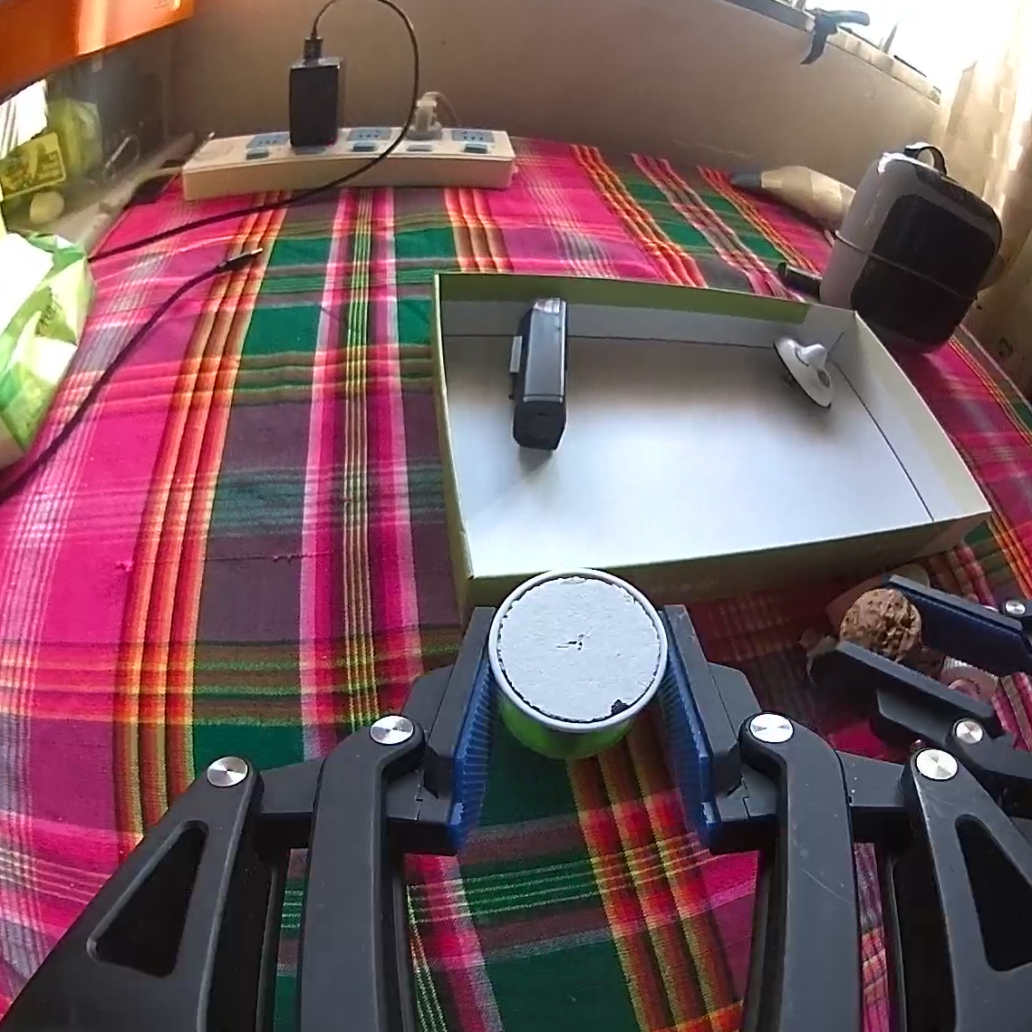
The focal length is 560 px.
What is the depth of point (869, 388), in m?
0.283
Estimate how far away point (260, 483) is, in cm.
17.9
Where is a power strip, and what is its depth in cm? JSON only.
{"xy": [242, 164], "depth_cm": 29.2}
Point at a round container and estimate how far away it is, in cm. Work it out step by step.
Pixel: (574, 642)
Endpoints: (494, 679), (667, 644)
Apparent size = √((667 − 494)² + (679 − 644)²) = 177 px
Physical size ≈ 3.3 cm
Distance = focal length × physical size ÷ apparent size = 560 × 3.3 ÷ 177 = 10.4 cm
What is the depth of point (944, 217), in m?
0.269
